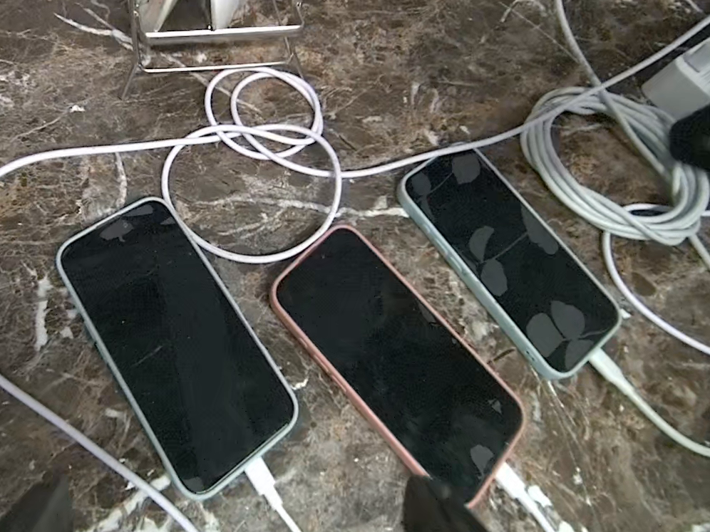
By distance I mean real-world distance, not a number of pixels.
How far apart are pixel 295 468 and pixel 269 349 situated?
60 mm

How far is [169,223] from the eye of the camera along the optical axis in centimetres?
26.8

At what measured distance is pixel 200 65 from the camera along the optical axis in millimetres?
334

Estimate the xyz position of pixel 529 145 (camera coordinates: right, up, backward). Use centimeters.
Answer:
(12.6, 8.8, -40.5)

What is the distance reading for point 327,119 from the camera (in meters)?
0.36

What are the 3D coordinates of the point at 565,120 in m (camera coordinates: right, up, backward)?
(0.164, 0.113, -0.439)

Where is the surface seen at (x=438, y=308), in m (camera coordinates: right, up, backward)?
(0.048, -0.024, -0.329)

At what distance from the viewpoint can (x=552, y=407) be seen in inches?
13.01

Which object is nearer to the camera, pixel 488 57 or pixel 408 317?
pixel 408 317

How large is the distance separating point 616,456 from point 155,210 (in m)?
0.30

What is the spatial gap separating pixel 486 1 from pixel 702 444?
0.36m

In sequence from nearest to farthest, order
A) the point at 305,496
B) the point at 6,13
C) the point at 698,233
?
the point at 305,496 → the point at 6,13 → the point at 698,233

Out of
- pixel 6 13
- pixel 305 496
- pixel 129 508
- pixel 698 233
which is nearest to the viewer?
pixel 129 508

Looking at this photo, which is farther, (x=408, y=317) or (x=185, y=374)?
(x=408, y=317)

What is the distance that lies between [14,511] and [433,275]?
286 millimetres

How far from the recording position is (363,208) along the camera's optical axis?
0.34 meters

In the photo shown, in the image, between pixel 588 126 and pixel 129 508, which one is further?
pixel 588 126

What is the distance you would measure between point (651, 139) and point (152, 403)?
42.2 centimetres

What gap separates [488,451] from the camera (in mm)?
295

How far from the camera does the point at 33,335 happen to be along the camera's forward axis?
0.753ft

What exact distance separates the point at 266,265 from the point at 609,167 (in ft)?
0.96

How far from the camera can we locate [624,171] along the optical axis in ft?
1.43

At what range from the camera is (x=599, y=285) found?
0.36 metres
